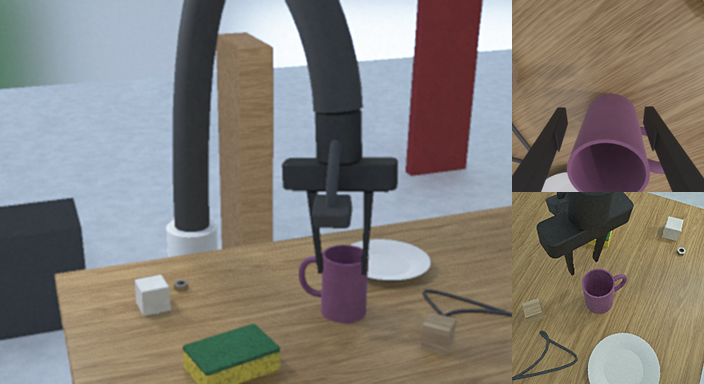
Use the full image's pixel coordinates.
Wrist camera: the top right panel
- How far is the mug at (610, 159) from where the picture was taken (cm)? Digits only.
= 18.7
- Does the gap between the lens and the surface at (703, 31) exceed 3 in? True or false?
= True
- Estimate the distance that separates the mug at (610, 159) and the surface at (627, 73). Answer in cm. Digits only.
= 10.0
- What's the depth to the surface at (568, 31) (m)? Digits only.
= 0.180
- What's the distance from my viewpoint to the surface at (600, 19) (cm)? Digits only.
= 17.4
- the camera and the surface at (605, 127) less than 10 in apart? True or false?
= True
